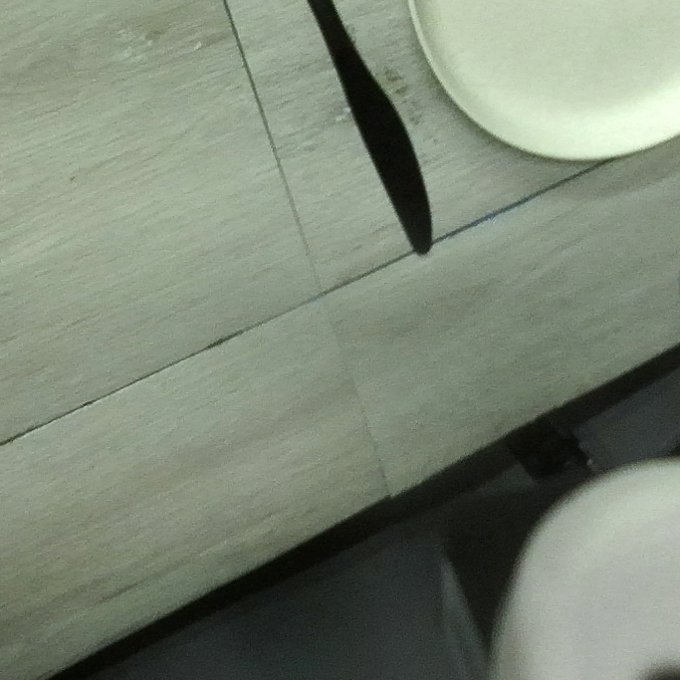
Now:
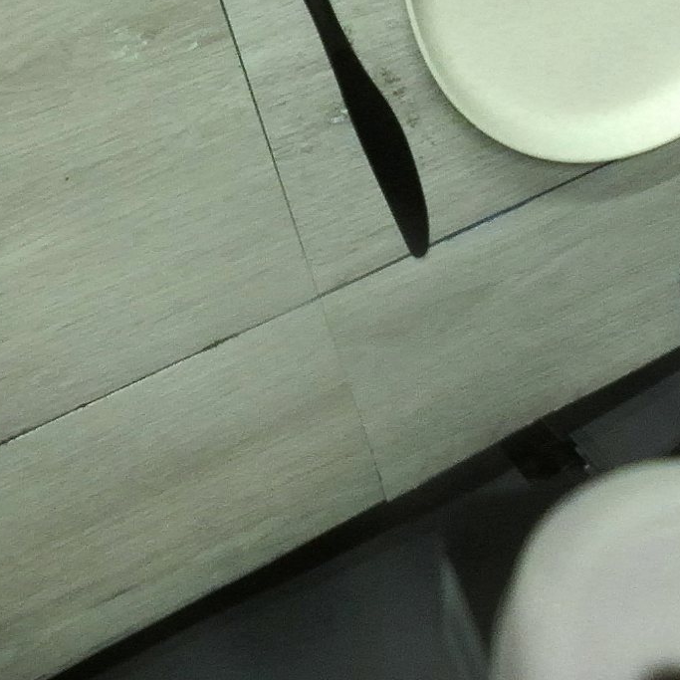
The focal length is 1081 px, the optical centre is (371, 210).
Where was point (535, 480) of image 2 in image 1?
[538, 477]
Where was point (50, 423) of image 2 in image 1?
[57, 421]
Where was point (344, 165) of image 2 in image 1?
[348, 164]
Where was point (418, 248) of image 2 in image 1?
[421, 245]
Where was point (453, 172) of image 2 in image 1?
[456, 170]
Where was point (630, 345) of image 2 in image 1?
[632, 341]
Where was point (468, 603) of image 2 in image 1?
on the gripper
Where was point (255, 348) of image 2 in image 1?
[260, 346]
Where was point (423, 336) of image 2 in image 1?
[427, 332]
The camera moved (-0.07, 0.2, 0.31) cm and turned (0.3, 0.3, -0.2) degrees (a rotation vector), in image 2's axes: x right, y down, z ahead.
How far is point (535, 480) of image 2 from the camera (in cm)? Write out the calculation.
In image 1: (538, 477)
Lens distortion: small
With the camera's turn undone = (538, 477) rotated by (-0.3, -0.3, 0.2) degrees = (531, 483)
Shift in x = 531 − 535 = -4 px, too small to triangulate
Depth by eye ≈ 71.3 cm
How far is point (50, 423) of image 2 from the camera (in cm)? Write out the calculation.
In image 1: (57, 421)
Lens distortion: small
With the camera's turn undone = (57, 421) rotated by (-0.3, -0.3, 0.2) degrees = (50, 426)
Shift in y = 426 − 423 = 3 px, too small to triangulate
Depth by eye ≈ 51.8 cm
